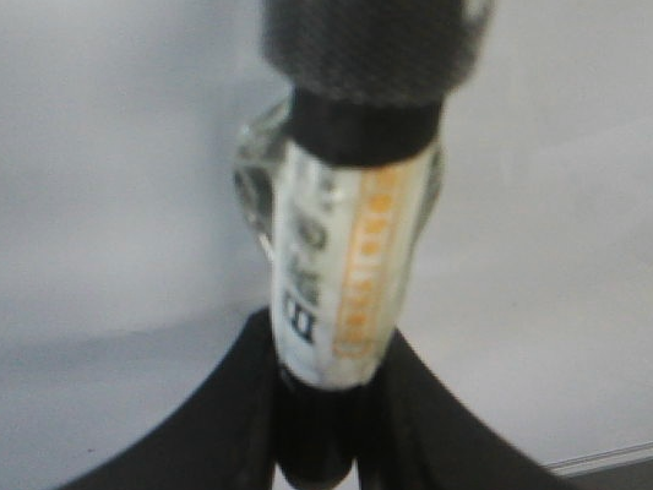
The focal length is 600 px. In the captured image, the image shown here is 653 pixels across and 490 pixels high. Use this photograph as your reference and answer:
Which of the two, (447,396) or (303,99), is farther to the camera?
(447,396)

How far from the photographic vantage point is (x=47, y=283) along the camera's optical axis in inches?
4.33

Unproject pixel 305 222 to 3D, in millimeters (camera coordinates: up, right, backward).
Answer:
(3, -3, -77)

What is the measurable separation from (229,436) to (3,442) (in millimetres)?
107

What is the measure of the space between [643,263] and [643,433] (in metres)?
0.154

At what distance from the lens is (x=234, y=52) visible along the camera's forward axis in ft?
0.277

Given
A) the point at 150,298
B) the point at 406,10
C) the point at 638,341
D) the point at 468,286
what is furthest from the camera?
the point at 638,341

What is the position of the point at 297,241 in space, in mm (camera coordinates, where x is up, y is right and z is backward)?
(0, -4, -80)

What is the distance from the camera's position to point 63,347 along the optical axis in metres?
0.126

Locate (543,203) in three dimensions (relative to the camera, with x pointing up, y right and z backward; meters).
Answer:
(0.008, 0.044, -0.121)

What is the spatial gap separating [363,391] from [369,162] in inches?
1.72

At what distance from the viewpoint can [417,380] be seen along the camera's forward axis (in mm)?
96

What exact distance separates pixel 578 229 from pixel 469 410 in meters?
0.062

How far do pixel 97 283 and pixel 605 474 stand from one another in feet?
0.882

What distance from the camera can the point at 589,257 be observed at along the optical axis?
0.141 meters

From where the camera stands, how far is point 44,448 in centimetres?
16.2

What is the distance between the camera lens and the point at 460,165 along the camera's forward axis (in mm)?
108

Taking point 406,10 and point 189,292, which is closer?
point 406,10

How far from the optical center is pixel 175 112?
3.48 inches

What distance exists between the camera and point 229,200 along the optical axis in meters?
0.105

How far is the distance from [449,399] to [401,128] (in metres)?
0.044

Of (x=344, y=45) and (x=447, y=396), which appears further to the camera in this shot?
(x=447, y=396)

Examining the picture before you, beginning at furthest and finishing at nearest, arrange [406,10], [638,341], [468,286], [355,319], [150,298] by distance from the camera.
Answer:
[638,341] → [468,286] → [150,298] → [355,319] → [406,10]
